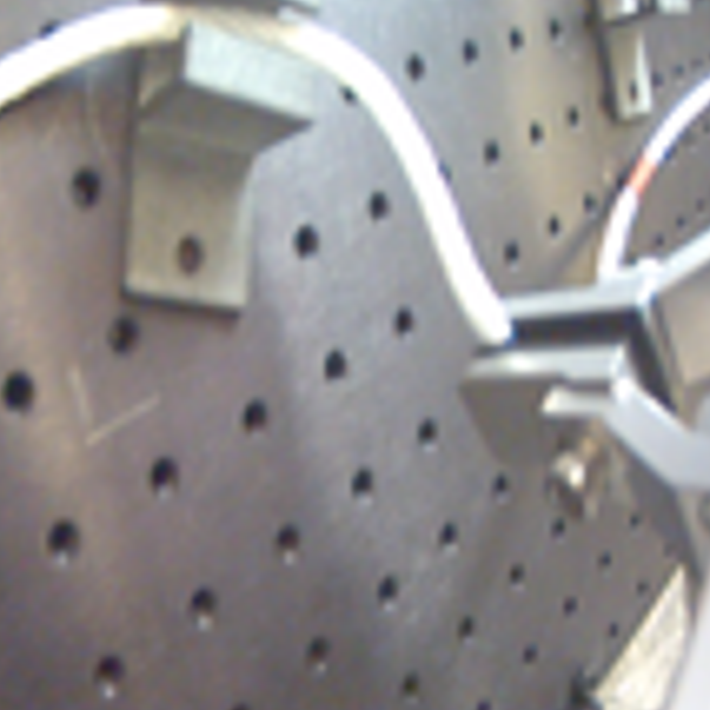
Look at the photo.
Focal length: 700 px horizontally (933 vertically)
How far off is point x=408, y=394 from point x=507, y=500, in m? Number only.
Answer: 0.050
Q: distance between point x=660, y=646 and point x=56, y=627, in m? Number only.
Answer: 0.537
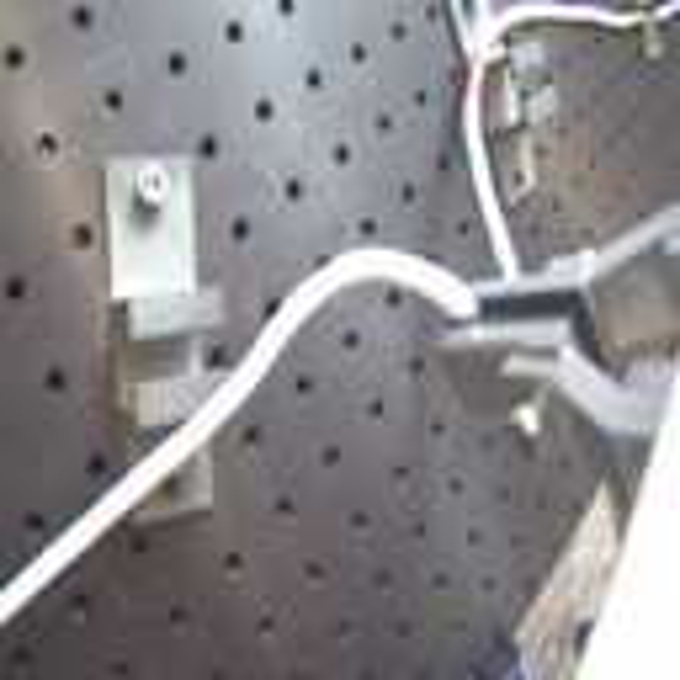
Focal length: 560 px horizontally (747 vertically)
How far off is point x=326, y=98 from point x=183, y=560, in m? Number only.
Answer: 0.138
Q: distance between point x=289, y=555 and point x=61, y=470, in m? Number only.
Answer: 0.087
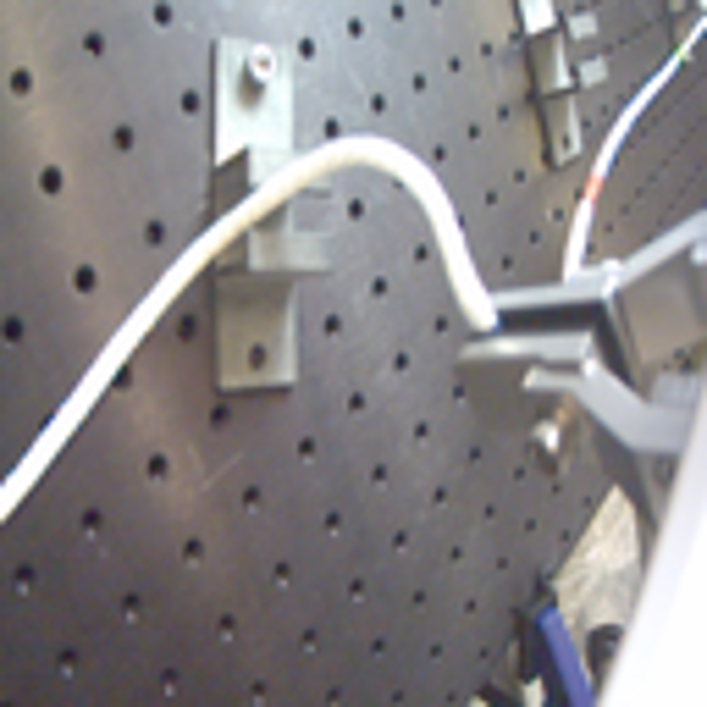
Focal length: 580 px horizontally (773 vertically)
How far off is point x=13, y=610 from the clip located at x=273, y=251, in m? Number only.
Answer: 0.112
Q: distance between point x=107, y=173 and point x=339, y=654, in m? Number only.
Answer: 0.155
